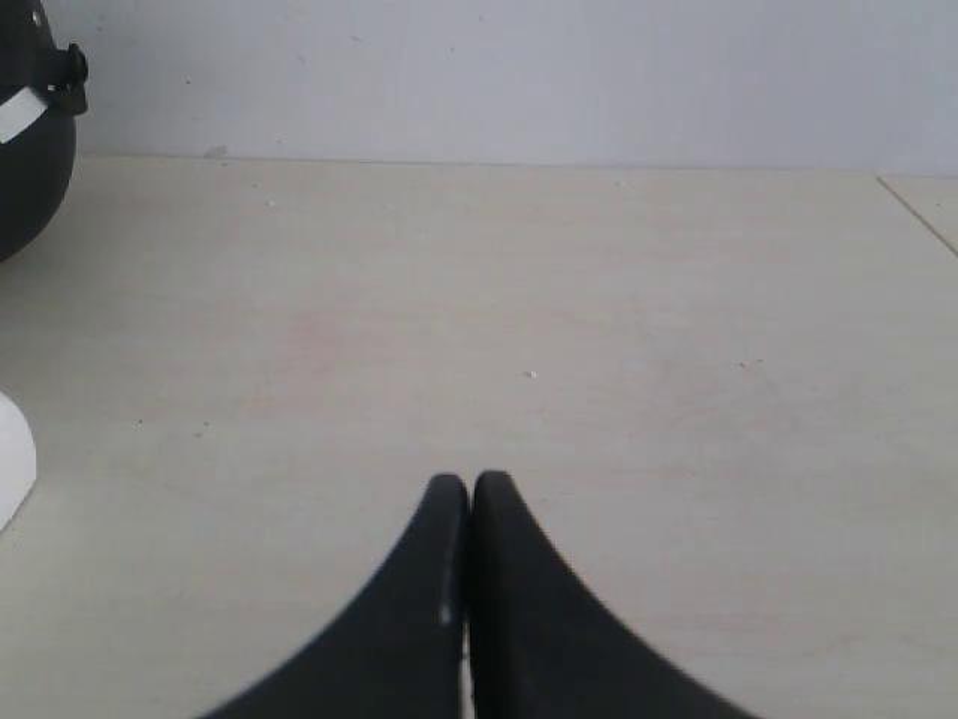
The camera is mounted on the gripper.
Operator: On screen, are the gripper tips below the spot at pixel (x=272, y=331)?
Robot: yes
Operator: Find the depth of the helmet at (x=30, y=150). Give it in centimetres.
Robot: 41.2
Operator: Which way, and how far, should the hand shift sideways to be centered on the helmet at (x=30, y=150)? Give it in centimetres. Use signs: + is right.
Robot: -24.3
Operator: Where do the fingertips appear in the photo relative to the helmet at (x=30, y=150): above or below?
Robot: below
